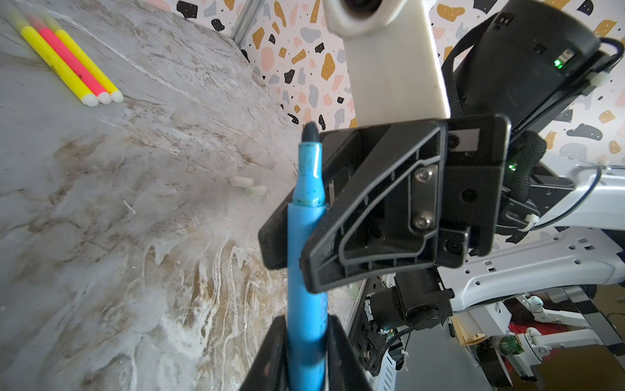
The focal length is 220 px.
Prompt: If you swept your eyes up from the bottom edge of the picture, which of the yellow pen @ (x=118, y=98) or the blue pen @ (x=307, y=310) would you come to first?
Response: the blue pen

Prompt: If the blue pen @ (x=307, y=310) and the yellow pen @ (x=118, y=98) swapped places, would the blue pen @ (x=307, y=310) end up closer to the camera than it is now?
Response: no

Prompt: To make the yellow pen @ (x=118, y=98)'s bounding box enclose the blue pen @ (x=307, y=310) as well, do you extend it on the left or right side?
Response: right

Prompt: To slide the yellow pen @ (x=118, y=98) away from the centre of the photo, which side of it should I push, left or right?
Response: right

